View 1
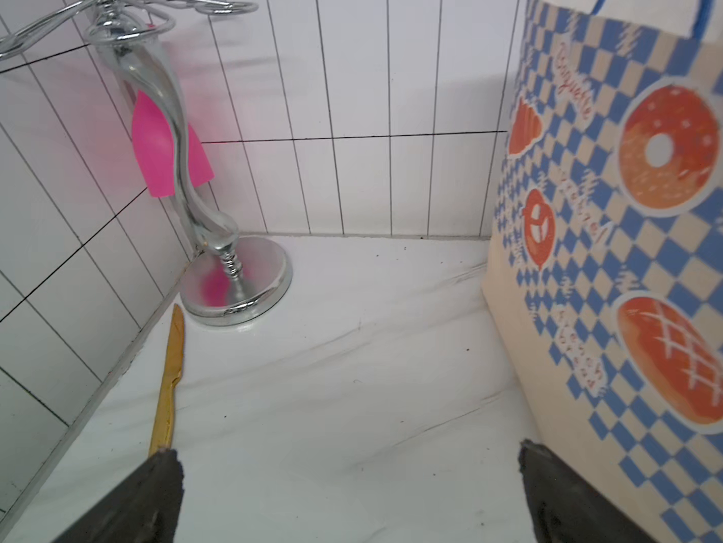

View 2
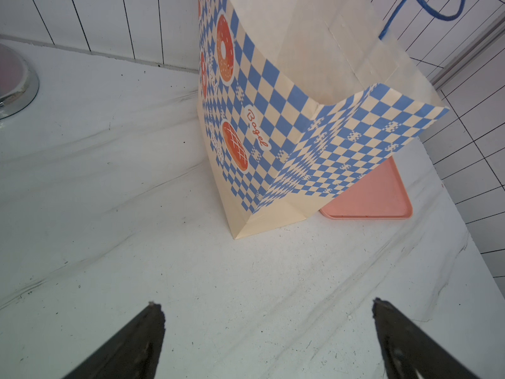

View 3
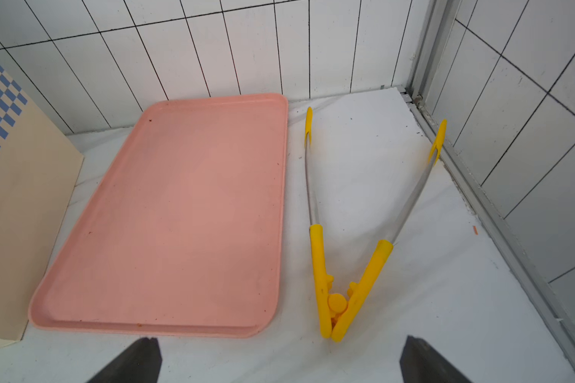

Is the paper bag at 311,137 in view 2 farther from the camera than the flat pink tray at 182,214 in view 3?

no

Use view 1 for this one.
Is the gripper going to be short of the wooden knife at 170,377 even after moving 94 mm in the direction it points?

yes

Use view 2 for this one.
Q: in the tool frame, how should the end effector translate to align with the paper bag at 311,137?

34 mm to the right; 52 mm up

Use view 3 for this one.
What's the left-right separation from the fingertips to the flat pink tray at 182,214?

129 mm to the left

